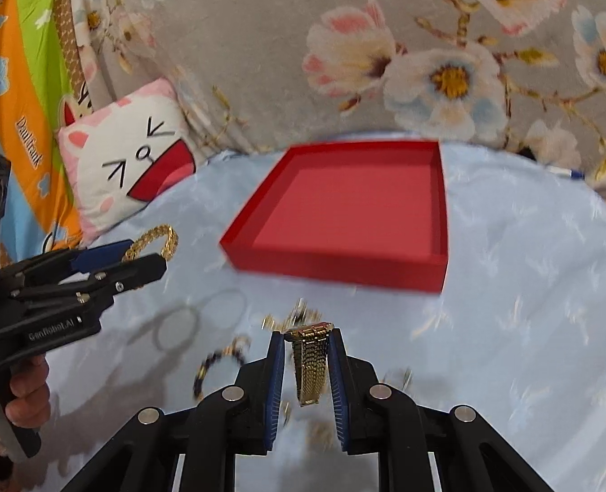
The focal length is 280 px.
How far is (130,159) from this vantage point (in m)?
0.54

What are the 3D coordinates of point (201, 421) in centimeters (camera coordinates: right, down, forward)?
(-2.8, 4.7, 6.0)

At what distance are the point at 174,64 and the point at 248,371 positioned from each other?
73.4 centimetres

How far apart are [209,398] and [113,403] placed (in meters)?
0.26

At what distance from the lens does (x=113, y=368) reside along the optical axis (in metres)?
0.25

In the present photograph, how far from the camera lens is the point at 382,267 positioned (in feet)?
0.80

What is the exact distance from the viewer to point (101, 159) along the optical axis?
1.660ft

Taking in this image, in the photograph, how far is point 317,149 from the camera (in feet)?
1.47

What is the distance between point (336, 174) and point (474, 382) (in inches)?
14.22

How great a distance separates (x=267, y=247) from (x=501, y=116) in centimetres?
45.4

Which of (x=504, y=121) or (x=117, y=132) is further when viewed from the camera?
(x=117, y=132)

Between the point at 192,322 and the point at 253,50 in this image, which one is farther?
the point at 253,50

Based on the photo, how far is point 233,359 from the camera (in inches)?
9.43

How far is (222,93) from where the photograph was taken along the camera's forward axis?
1.812 ft

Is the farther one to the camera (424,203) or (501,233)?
(424,203)

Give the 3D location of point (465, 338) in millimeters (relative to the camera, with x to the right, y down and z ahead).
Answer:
(144, 78, 205)

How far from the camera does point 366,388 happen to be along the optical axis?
0.256ft
